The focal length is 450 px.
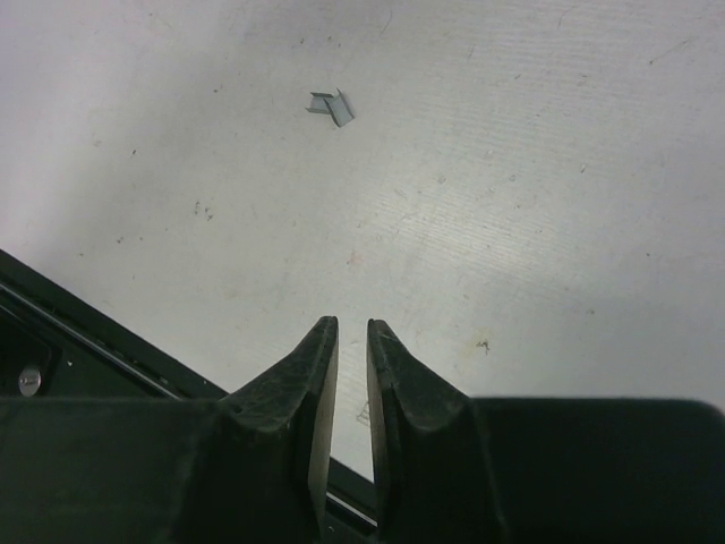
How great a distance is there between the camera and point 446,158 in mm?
283

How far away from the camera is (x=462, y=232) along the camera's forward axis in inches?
10.76

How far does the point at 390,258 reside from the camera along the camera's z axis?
0.951 ft

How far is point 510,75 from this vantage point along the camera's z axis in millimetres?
274

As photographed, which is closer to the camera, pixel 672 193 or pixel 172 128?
pixel 672 193

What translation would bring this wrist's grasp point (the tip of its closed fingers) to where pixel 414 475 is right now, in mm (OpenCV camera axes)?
(9, 5, -98)

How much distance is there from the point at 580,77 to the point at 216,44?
0.29m

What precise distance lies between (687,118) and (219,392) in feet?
1.12

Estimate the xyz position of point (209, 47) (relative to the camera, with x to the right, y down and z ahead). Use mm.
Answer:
(-129, -191, 378)

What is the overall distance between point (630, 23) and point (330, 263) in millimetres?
228

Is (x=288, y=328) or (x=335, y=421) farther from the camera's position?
(x=288, y=328)

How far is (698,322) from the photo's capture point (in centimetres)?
22.1

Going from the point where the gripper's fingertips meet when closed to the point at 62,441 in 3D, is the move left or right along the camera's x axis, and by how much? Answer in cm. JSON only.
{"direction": "left", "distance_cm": 1.8}

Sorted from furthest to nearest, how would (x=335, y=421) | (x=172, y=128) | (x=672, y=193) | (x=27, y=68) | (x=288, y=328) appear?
(x=27, y=68)
(x=172, y=128)
(x=288, y=328)
(x=335, y=421)
(x=672, y=193)

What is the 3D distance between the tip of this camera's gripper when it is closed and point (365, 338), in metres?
0.14

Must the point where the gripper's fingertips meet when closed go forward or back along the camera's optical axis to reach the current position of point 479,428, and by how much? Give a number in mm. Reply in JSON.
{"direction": "back", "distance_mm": 117}

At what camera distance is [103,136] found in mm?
417

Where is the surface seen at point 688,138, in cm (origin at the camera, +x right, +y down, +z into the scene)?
(17.3, -6.9, 23.2)

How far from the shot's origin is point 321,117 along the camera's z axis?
0.32 metres

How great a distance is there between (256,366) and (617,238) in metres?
0.24

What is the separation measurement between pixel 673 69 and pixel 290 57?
25.2cm

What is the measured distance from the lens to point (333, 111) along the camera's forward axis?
317 millimetres

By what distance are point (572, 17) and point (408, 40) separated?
10.3cm

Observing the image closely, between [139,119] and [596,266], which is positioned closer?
[596,266]

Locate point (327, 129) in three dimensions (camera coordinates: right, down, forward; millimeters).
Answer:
(-23, -101, 321)

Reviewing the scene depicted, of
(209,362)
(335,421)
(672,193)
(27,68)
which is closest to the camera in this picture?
(672,193)

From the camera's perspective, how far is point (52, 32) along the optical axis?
470 mm
